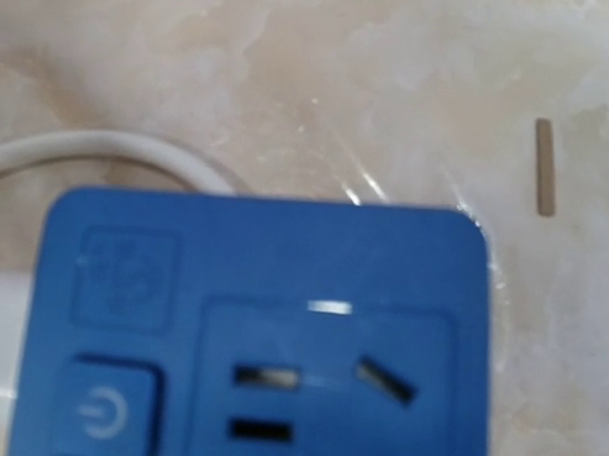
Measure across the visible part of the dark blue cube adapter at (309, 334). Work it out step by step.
Real size ≈ 5.8 cm
Edges: (27, 334), (488, 334)
Apparent size = 488 − 27 = 461 px
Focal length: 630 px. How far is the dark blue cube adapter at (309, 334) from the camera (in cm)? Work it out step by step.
Distance from the camera = focal length × real size / apparent size = 630 × 5.8 / 461 = 7.9 cm
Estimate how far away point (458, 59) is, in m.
0.186
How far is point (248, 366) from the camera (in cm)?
7.4
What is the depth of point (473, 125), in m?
0.179
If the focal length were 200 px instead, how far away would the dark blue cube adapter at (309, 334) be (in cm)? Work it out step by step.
Distance from the camera = focal length × real size / apparent size = 200 × 5.8 / 461 = 2.5 cm
